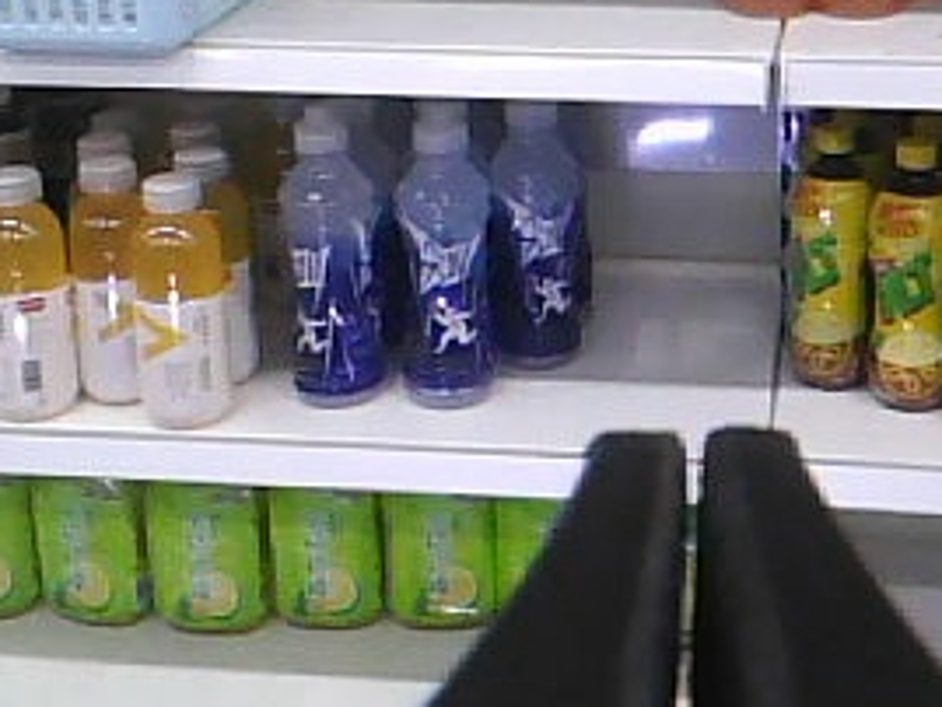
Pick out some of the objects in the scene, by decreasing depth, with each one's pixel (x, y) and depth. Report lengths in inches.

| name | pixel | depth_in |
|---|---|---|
| green can | [89, 533] | 49.7 |
| green can | [327, 565] | 49.4 |
| green can | [208, 561] | 49.4 |
| green can | [439, 565] | 49.3 |
| blue bottle | [537, 250] | 45.4 |
| blue bottle | [442, 201] | 43.8 |
| blue bottle | [330, 215] | 43.6 |

